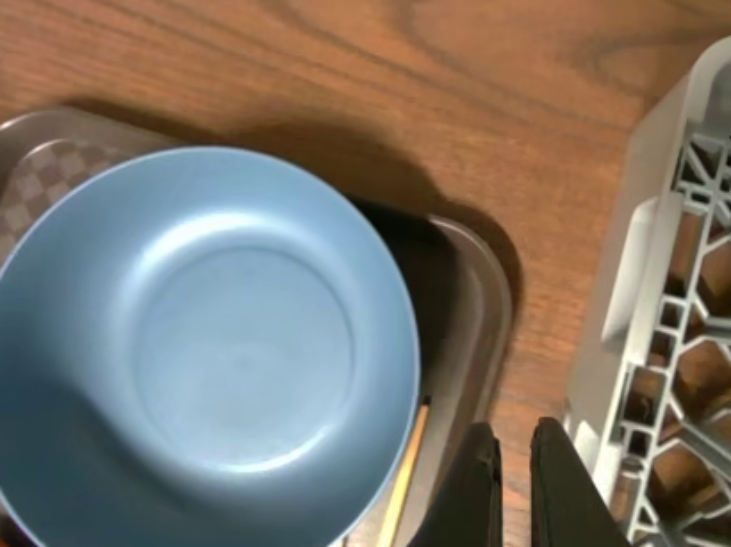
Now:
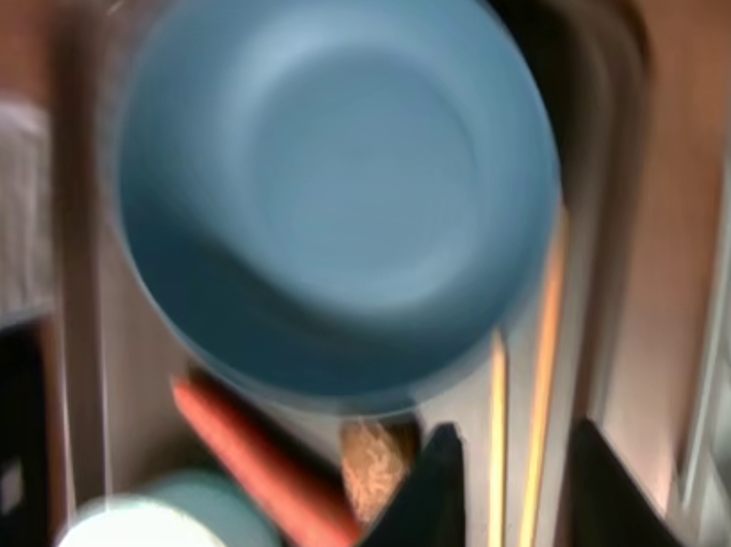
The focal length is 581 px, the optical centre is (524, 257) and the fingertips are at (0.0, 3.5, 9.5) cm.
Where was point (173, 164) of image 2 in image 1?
[47, 319]
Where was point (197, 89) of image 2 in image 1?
[90, 256]
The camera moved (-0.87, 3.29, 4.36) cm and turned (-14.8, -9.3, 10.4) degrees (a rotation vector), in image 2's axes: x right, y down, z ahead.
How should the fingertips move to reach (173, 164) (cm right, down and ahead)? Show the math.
Same point in image 1: (47, 319)
Lens distortion: small
Corrected for the turn = (47, 319) rotated by (14.8, 9.3, -10.4) degrees = (195, 238)
Shift in y = 238 − 164 = 74 px
Pixels from centre = 238 − 257 = -19 px
Depth = (focal length × move down − pixels from centre × move ahead) / shift = (581 × 3.29 − (-19) × 4.36) / 74 = (1911.49 − (-82.84)) / 74 = 1994.33 / 74 = 27.0 cm
Right of the camera = (x − centre x) × depth / focal length = (173 − 524) × 27.0 / 581 = -16.3 cm
Down from the camera = (y − centre y) × depth / focal length = (164 − 257) × 27.0 / 581 = -4.3 cm
Offset = (right, down, depth) − fingertips = (-16.3, -4.3, 27.0) − (0.0, 3.5, 9.5) = (-16.3, -7.8, 17.5) cm
Between the fingers? no
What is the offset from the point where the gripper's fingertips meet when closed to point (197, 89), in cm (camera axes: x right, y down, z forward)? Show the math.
Same point in image 1: (90, 256)
Lens distortion: small
Corrected for the turn = (90, 256) rotated by (14.8, 9.3, -10.4) degrees = (210, 176)
Shift in y = 176 − 89 = 87 px
Pixels from centre = 176 − 257 = -81 px
Depth = (focal length × move down − pixels from centre × move ahead) / shift = (581 × 3.29 − (-81) × 4.36) / 87 = (1911.49 − (-353.16)) / 87 = 2264.65 / 87 = 26.0 cm
Right of the camera ≈ -14.8 cm
Down from the camera ≈ -7.6 cm
Offset = (right, down, depth) − fingertips = (-14.8, -7.6, 26.0) − (0.0, 3.5, 9.5) = (-14.8, -11.1, 16.5) cm
Between the fingers? no
